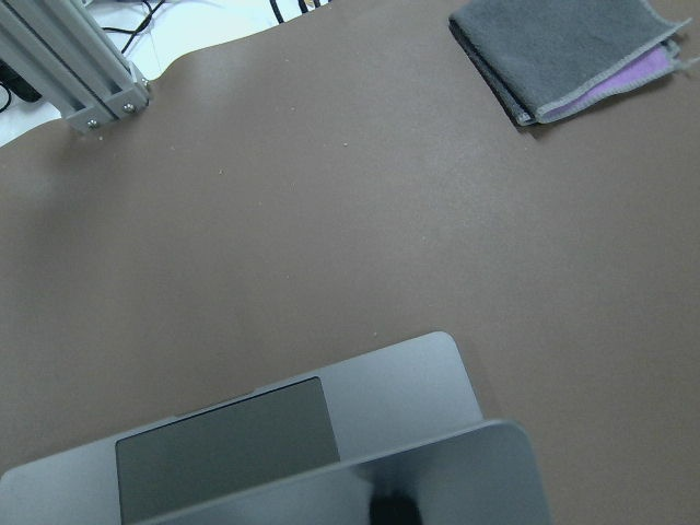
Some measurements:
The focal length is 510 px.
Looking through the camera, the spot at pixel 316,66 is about 41.1 centimeters away.
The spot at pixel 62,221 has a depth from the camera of 40.1 centimeters.
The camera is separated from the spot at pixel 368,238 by 34.5 centimeters.
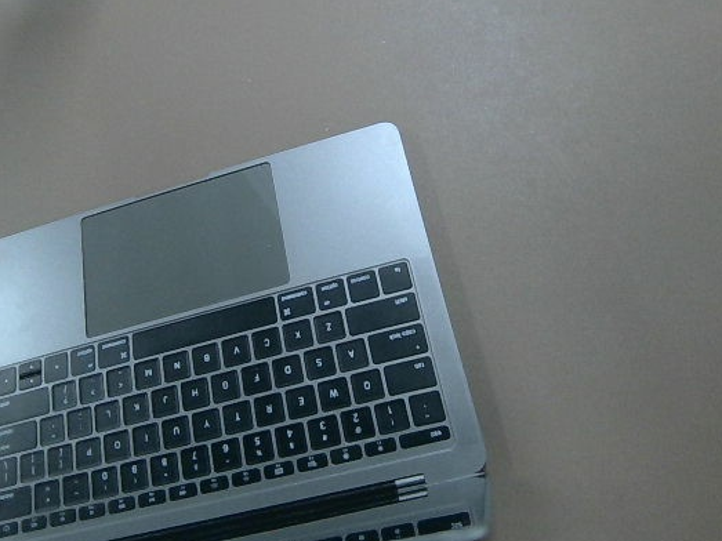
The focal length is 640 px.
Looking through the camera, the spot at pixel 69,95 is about 46.8 centimeters away.
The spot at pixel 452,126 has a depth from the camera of 39.6 centimeters.
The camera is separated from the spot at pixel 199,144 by 43.1 centimeters.
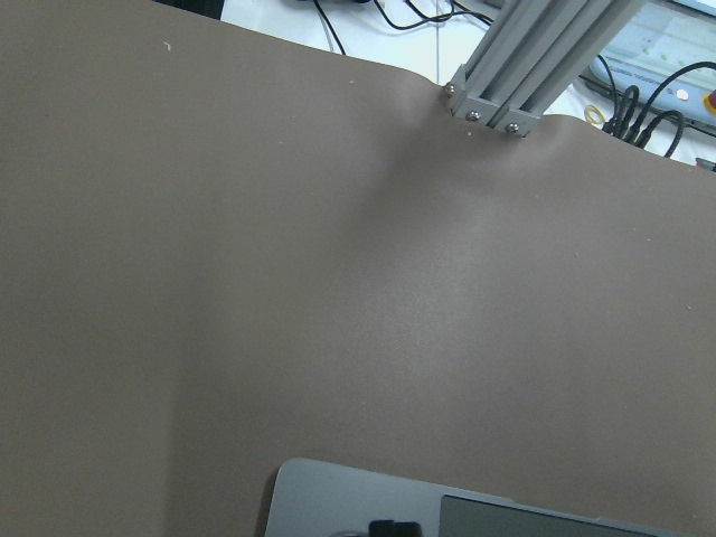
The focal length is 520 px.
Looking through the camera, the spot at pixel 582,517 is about 28.3 centimeters away.
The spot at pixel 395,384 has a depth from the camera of 29.2 centimeters.
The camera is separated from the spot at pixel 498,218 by 36.4 centimeters.
